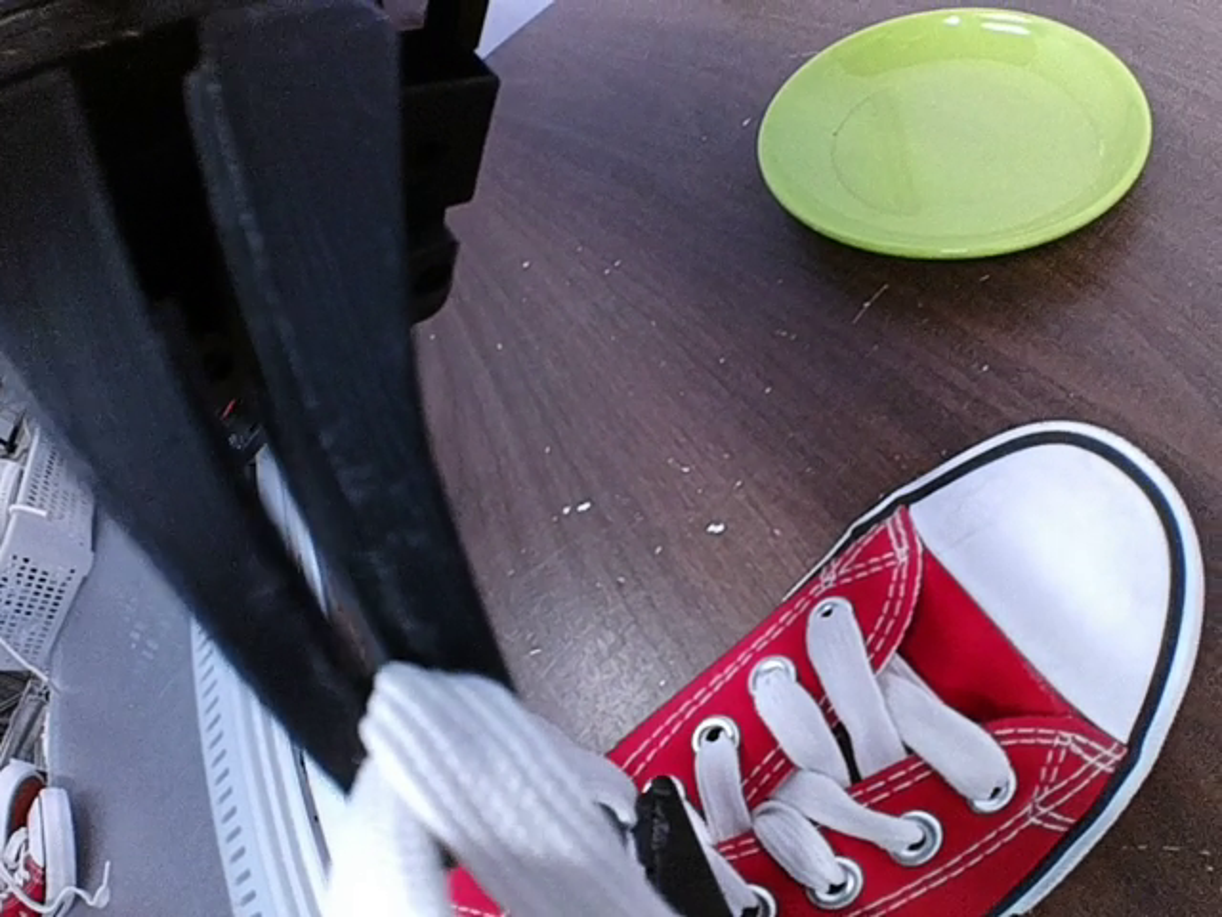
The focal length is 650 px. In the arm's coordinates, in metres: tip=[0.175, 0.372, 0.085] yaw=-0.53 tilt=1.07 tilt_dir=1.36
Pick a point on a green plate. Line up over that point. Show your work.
Green plate: at (948, 132)
Where the gripper would land: (696, 803)
Offset right in the picture ≈ 0.106 m
Offset up in the picture ≈ 0.205 m
Picture right, in the arm's axes = (cos(yaw), sin(yaw)) = (cos(-0.53), sin(-0.53)) = (0.863, -0.506)
Picture up, in the arm's axes = (-sin(yaw), cos(yaw)) = (0.506, 0.863)
Move = offset right × picture right + offset up × picture up = 0.106 × (0.863, -0.506) + 0.205 × (0.506, 0.863) = (0.195, 0.123) m
Goal = tip + move = (0.175, 0.372) + (0.195, 0.123) = (0.370, 0.495) m
Distance to move = √(0.195² + 0.123²) = 0.231 m
Lined up to begin with (within 0.02 m)? 0.231 ≥ 0.02, so no
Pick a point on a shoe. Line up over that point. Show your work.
Shoe: at (936, 726)
Where the gripper would land: (696, 803)
Offset right in the picture ≈ 0.046 m
Offset up in the picture ≈ 0.008 m
Picture right, in the arm's axes = (cos(yaw), sin(yaw)) = (cos(-0.53), sin(-0.53)) = (0.863, -0.506)
Picture up, in the arm's axes = (-sin(yaw), cos(yaw)) = (0.506, 0.863)
Move = offset right × picture right + offset up × picture up = 0.046 × (0.863, -0.506) + 0.008 × (0.506, 0.863) = (0.044, -0.016) m
Goal = tip + move = (0.175, 0.372) + (0.044, -0.016) = (0.219, 0.356) m
Distance to move = √(0.044² + (-0.016)²) = 0.047 m
Lined up to begin with (within 0.02 m)? 0.047 ≥ 0.02, so no
